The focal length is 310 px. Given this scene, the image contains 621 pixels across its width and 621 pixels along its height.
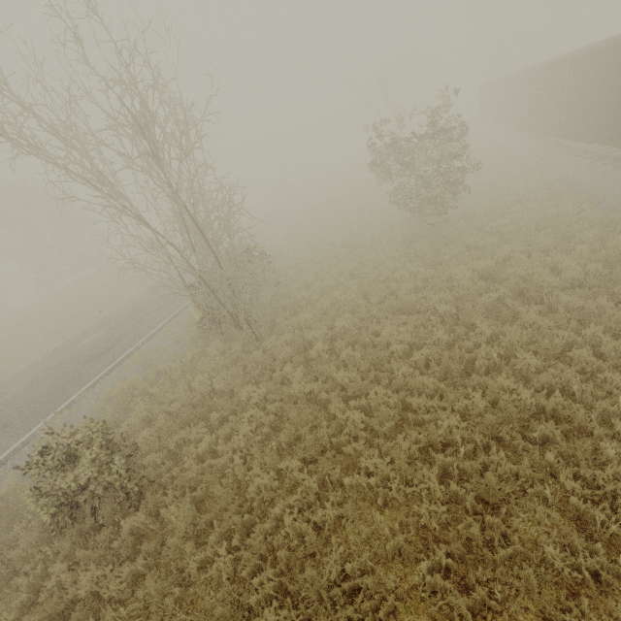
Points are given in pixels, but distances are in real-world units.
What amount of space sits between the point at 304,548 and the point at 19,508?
6976 mm

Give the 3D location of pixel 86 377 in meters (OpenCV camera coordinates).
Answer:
(-9.09, 2.74, 12.62)

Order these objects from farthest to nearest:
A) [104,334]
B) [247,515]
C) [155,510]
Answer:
[104,334] > [155,510] > [247,515]

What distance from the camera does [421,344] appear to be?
852 centimetres

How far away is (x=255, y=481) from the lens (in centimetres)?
592

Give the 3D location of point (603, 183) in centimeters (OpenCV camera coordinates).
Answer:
(1251, -541, 1327)

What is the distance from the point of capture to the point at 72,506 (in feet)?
20.9

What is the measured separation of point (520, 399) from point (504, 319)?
3.03m

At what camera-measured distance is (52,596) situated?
5.79m

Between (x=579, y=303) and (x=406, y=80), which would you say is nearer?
(x=579, y=303)

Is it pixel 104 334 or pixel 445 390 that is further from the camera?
pixel 104 334

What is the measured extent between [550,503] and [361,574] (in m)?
3.04

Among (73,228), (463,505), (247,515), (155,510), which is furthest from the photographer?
(73,228)

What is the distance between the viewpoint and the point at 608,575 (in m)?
3.69

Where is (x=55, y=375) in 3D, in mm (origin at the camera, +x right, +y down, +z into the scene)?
(-11119, 2859, 13555)

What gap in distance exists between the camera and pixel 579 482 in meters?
4.63

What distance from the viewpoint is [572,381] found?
5.87 metres

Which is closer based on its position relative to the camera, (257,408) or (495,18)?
(257,408)

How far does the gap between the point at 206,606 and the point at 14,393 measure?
13944 mm

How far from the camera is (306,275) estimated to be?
1556 centimetres

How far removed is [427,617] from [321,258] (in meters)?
14.6

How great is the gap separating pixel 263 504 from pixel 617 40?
20.2m

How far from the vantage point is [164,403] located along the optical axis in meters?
10.0
